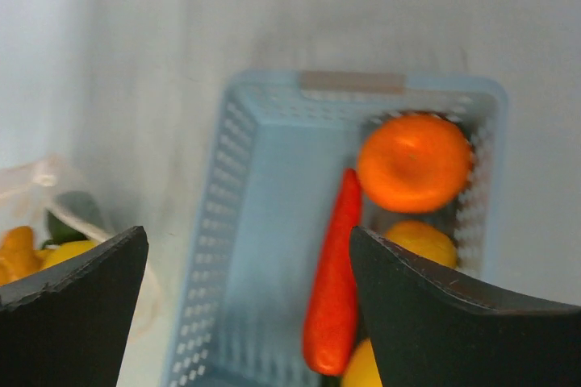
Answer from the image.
the on-screen vertical direction for getting the orange-red carrot to the lemon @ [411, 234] is up
Horizontal direction the lemon must be moved in the image to align with the gripper: left.
To line up with the gripper, the orange-red carrot should be shifted sideways, as seen in the image, to the left.
